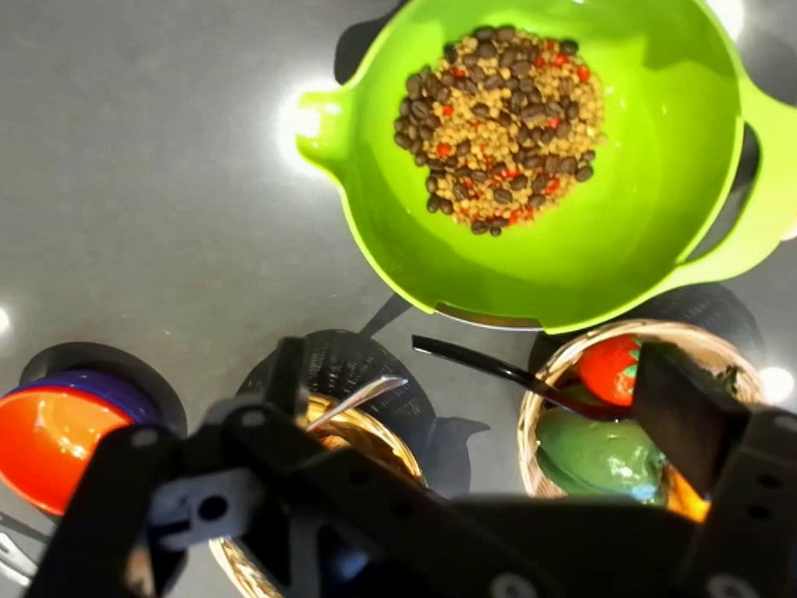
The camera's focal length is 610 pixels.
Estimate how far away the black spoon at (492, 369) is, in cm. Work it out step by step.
Real size ≈ 13.7 cm
Opposite edges: (412, 339), (623, 419)
Size in pixels = √((623 − 412)² + (419 − 339)²) = 226 px
Depth = focal length × real size / size in pixels = 610 × 13.7 / 226 = 37.0 cm
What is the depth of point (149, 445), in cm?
10.4
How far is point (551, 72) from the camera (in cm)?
33.9
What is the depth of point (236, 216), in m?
0.418
